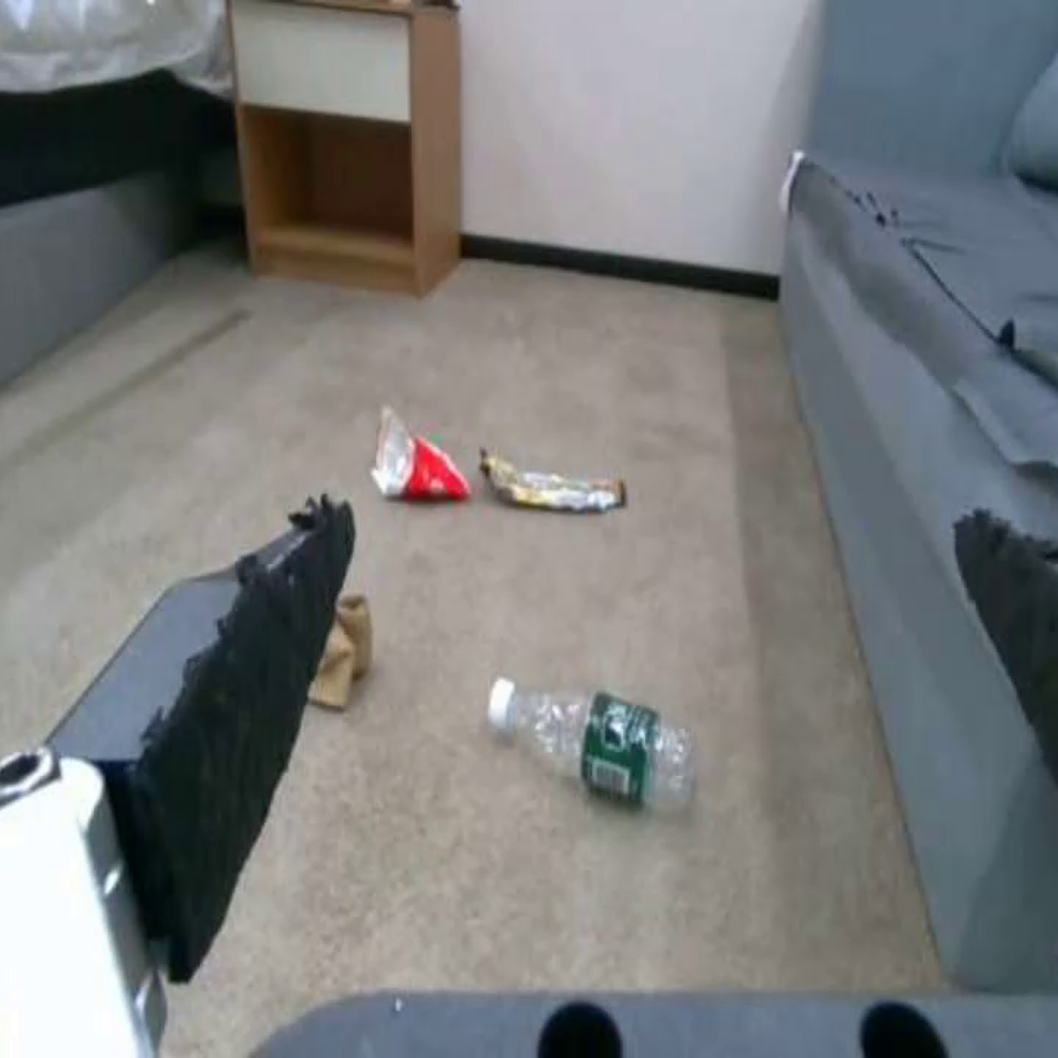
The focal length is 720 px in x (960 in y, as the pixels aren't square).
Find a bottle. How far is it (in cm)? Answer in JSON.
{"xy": [604, 739], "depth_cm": 57.8}
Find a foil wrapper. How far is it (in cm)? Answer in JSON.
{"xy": [516, 487], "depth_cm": 95.1}
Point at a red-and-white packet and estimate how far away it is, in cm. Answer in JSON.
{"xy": [413, 468], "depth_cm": 92.1}
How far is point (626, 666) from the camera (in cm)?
73.1
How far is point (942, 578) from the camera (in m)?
0.54
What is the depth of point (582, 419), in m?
1.18
